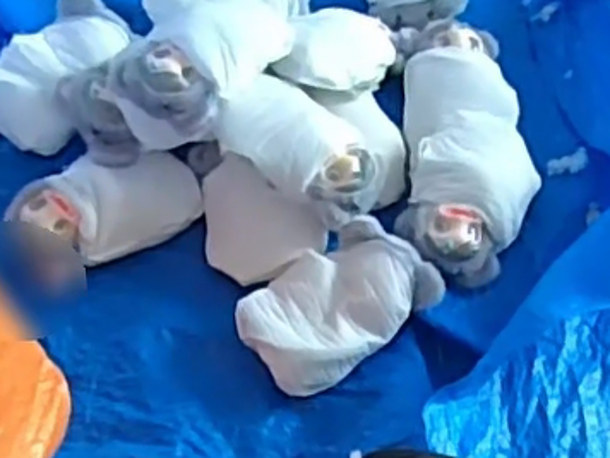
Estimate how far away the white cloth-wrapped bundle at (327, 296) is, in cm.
91.8
